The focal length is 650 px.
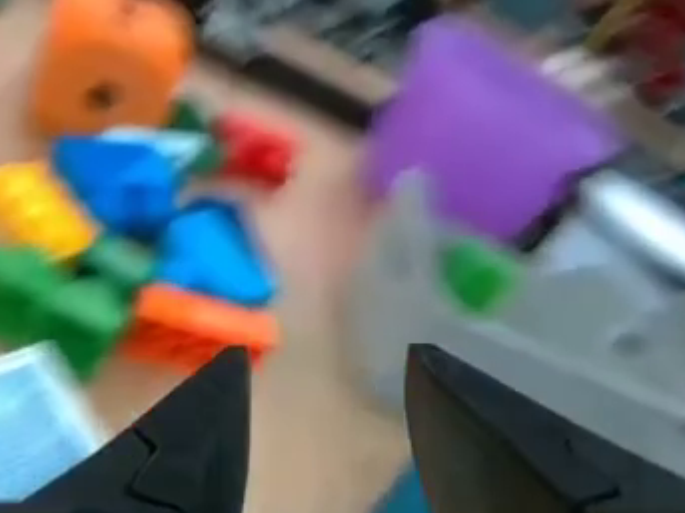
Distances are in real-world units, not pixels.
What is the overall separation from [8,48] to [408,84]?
11.59 inches

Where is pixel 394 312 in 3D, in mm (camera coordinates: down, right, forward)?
(30, 26, 348)

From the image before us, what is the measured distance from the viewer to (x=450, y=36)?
54.6 cm

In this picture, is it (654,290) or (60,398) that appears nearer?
(60,398)

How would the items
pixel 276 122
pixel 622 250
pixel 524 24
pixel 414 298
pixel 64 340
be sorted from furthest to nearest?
pixel 524 24, pixel 622 250, pixel 276 122, pixel 414 298, pixel 64 340

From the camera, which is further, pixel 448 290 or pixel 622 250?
pixel 622 250

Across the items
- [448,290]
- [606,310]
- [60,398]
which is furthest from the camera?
[606,310]

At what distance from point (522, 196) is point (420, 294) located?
0.705ft

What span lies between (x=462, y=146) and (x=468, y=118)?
0.070 ft

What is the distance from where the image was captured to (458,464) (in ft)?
0.277

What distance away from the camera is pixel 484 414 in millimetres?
79

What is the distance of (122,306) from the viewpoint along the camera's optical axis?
280 mm

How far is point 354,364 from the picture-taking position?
0.376m

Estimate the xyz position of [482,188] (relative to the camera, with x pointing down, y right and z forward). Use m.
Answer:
(-0.051, 0.103, 0.501)

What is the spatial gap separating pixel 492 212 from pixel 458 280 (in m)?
0.113

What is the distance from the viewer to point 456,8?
217.0 centimetres

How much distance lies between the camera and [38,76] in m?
0.359

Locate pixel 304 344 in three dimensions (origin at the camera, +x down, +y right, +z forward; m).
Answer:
(0.050, -0.023, 0.370)

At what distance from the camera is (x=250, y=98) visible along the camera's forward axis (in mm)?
573

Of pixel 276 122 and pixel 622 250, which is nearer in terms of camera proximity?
pixel 276 122

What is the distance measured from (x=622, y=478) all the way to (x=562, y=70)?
235.0 cm

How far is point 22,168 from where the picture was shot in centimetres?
31.0

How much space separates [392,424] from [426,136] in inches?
9.01
